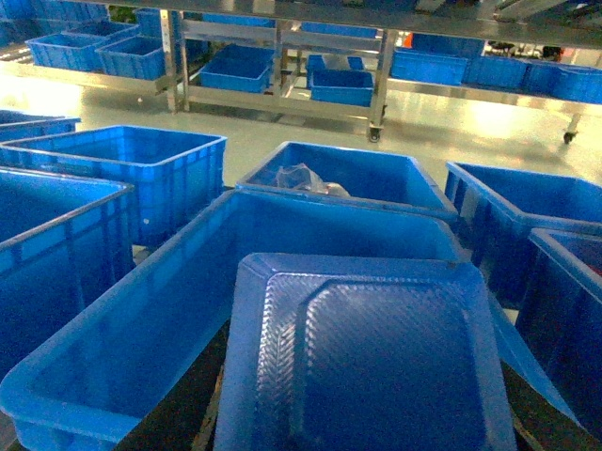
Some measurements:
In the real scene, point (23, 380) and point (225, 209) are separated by 340 millimeters, point to point.
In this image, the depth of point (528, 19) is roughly 780 millimeters.
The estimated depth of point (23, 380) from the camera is 204 millimeters.
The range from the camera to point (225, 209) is 523 millimeters.
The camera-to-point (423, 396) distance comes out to 61 millimeters.
